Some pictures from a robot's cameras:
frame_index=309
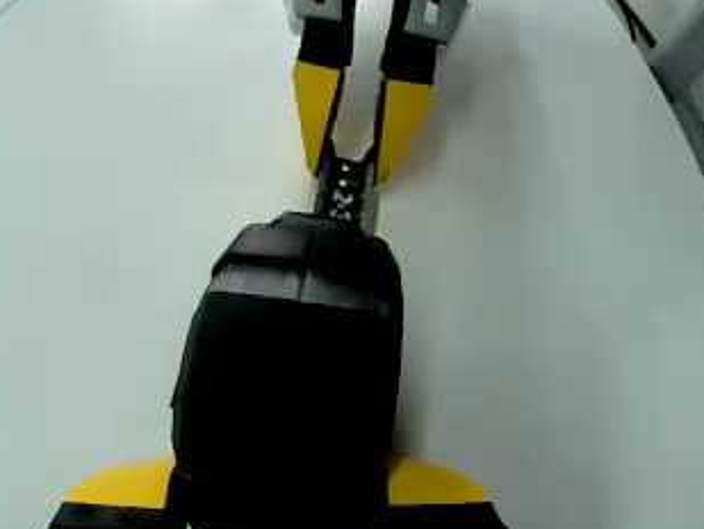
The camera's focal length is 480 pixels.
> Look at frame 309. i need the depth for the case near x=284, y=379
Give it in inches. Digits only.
3.2
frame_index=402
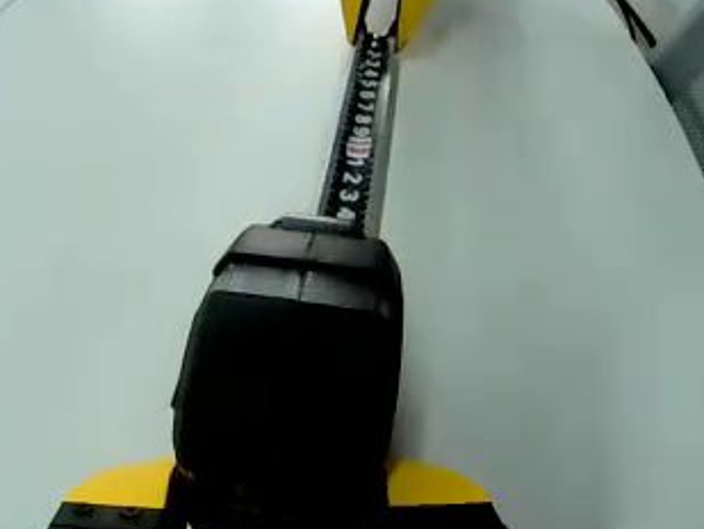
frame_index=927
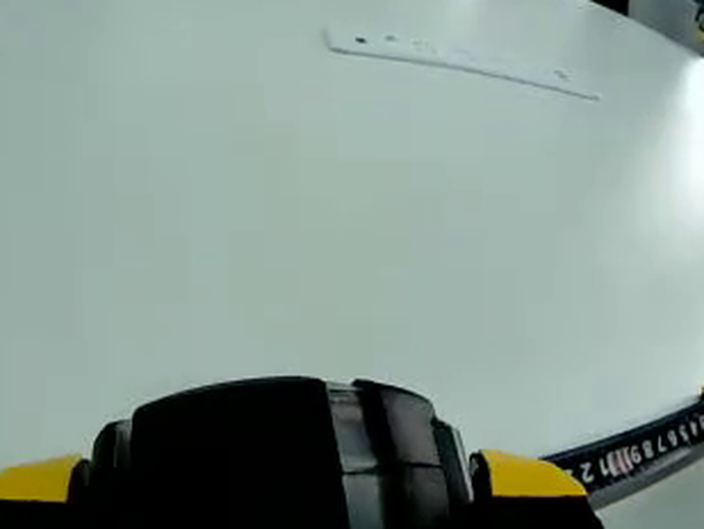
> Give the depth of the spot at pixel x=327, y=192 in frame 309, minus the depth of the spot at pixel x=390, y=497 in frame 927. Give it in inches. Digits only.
5.3
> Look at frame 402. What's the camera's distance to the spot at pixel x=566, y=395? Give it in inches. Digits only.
7.1
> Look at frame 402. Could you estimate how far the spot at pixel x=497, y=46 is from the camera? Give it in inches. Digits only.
12.4
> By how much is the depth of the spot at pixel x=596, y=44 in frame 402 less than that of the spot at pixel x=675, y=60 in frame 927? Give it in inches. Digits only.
20.5
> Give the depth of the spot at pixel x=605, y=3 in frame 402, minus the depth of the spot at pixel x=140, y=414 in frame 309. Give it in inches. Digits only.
9.4
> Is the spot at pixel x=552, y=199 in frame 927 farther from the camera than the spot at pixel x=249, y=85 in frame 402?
yep
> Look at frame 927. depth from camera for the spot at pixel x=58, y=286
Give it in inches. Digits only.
7.0
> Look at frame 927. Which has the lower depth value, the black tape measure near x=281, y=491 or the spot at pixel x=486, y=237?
black tape measure near x=281, y=491
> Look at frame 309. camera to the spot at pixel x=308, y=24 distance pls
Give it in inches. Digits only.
7.7
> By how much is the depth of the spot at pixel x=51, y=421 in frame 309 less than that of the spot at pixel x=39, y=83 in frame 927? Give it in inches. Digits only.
4.7
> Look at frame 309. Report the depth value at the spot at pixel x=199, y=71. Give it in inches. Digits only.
10.6
